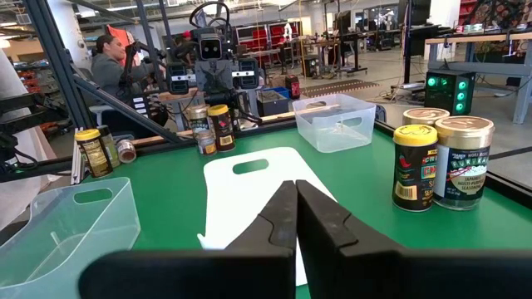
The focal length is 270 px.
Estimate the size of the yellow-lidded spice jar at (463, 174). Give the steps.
Physical size ≈ 12.0 cm
Edges: (463, 209), (464, 116)
Apparent size = √((464 - 463)² + (209 - 116)²) = 93 px
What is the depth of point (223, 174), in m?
0.493
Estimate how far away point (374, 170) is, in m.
0.478
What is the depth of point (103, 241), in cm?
30.0
